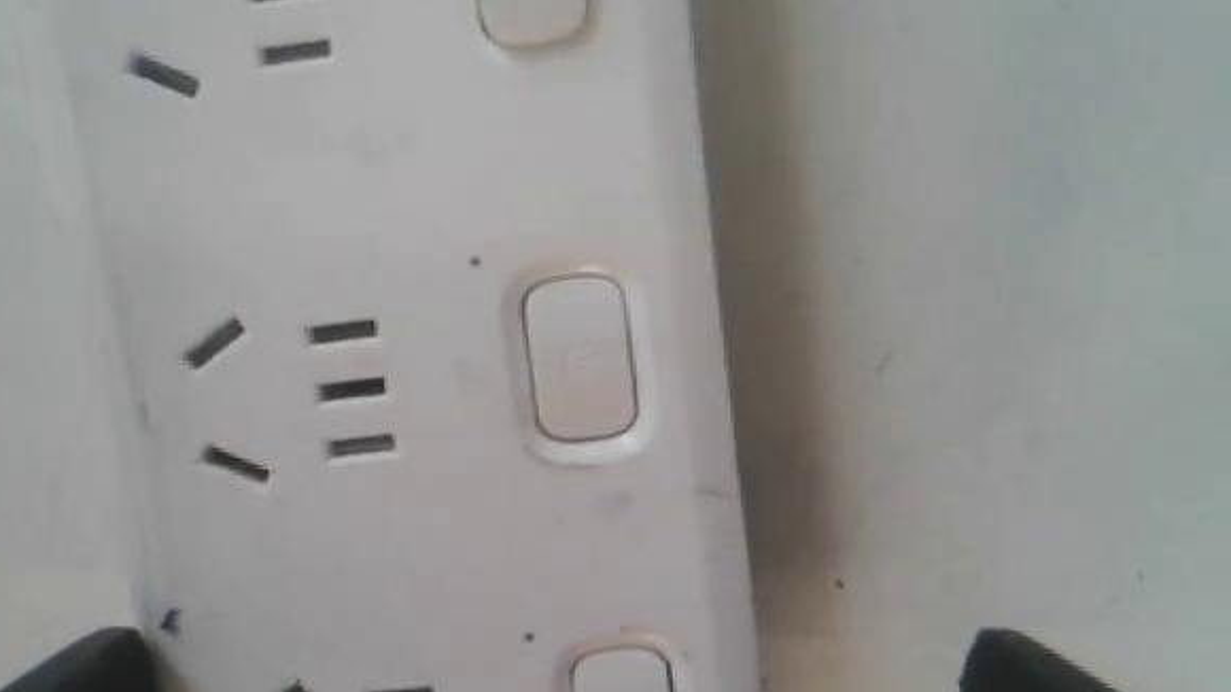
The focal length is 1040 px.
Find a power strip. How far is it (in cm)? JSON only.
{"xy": [397, 196], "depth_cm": 10.5}
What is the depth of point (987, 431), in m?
0.14
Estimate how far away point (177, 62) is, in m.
0.10
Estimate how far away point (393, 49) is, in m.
0.10
